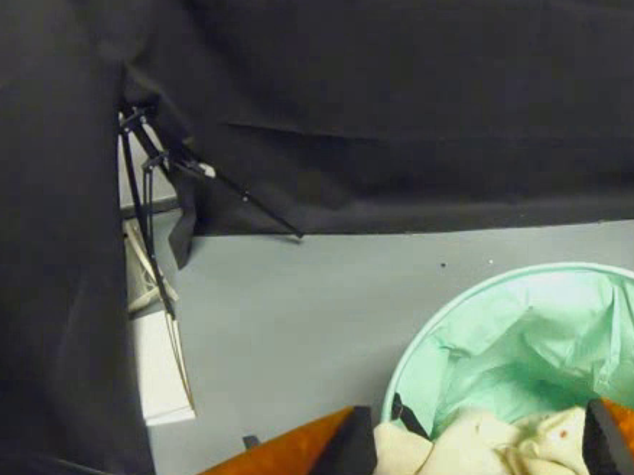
### What's the distance from my viewpoint to the spot at pixel 306,303? In cm, please.
103.4

### What's the distance from my viewpoint to the grey floor @ 309,322? In cm, please.
100.1

### What's the distance from my viewpoint to the spot at pixel 366,32? In cm, please.
70.3

### What's the distance from my viewpoint to the spot at pixel 396,227? In cm, please.
111.5

### What's the distance from my viewpoint to the spot at pixel 475,195? In cm, please.
101.4

### What's the distance from my viewpoint to the spot at pixel 130,84? In cm, please.
74.5

### Need the closer of the spot at pixel 548,16 and the spot at pixel 381,251 to the camera.
spot at pixel 548,16

